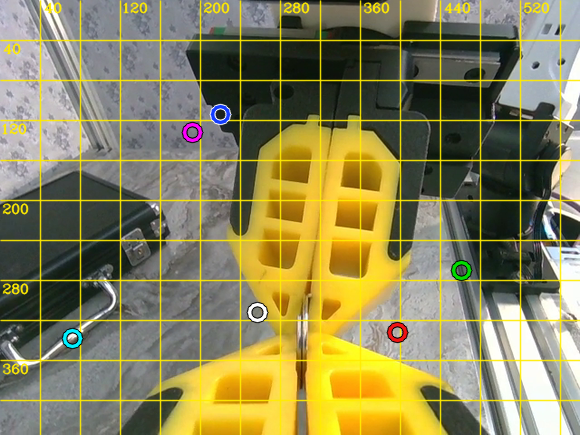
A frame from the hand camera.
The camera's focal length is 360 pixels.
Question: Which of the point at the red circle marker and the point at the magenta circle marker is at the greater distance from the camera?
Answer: the point at the magenta circle marker

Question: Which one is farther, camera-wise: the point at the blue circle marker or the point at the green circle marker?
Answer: the point at the green circle marker

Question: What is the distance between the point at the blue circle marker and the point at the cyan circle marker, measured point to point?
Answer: 32.0 cm

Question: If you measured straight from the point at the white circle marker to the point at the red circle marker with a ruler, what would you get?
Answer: 13.5 cm

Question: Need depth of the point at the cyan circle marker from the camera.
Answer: 34.2 cm

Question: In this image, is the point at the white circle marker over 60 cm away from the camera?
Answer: nope

